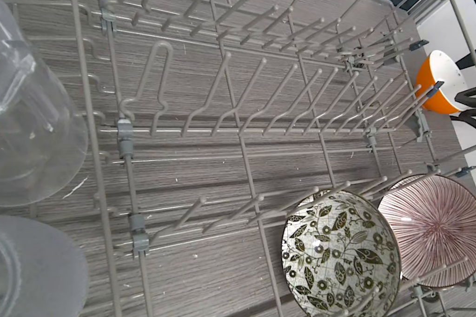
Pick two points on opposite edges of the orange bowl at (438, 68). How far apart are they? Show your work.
Physical size ≈ 11.3 cm
Opposite edges: (432, 51), (450, 114)
Apparent size = √((450 - 432)² + (114 - 51)²) = 66 px
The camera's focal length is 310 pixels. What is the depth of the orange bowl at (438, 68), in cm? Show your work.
Depth = focal length · physical size / apparent size = 310 · 11.3 / 66 = 53.1 cm
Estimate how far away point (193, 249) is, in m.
0.289
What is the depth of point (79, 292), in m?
0.185
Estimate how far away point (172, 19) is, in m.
0.347
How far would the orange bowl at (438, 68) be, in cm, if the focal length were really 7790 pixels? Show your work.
Depth = focal length · physical size / apparent size = 7790 · 11.3 / 66 = 1333.7 cm
